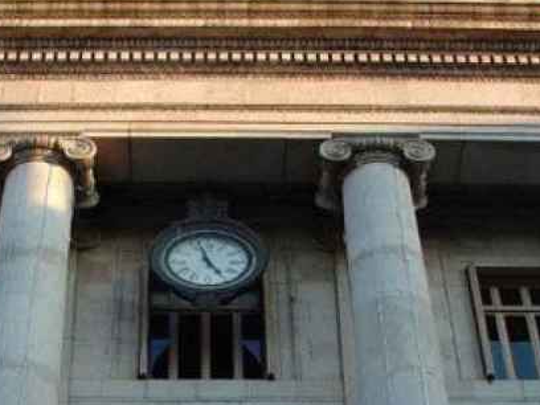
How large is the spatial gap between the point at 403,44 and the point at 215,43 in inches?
120

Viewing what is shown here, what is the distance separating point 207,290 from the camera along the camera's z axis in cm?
2036

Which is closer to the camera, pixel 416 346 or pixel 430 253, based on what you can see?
pixel 416 346

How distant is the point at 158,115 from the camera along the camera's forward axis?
2143 cm

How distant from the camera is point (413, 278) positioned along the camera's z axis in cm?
1928

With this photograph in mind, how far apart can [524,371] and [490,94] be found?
14.5ft

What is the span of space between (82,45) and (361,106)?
182 inches

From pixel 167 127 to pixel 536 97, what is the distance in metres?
5.95

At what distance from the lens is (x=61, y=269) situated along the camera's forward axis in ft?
63.9

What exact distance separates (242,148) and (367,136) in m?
1.96

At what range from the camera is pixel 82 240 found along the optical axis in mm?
21893

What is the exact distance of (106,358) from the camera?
20560mm

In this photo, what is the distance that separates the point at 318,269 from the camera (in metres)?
21.9

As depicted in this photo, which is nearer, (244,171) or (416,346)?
(416,346)

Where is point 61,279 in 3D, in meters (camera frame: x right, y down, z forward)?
(-2.96, 1.10, 19.34)

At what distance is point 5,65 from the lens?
864 inches

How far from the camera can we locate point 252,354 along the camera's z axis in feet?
69.3

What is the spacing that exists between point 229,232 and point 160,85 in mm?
2716

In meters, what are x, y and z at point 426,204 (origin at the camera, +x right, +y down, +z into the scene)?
(2.51, 0.03, 22.02)

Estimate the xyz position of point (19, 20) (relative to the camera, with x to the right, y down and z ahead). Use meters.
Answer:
(-4.04, -2.93, 21.82)
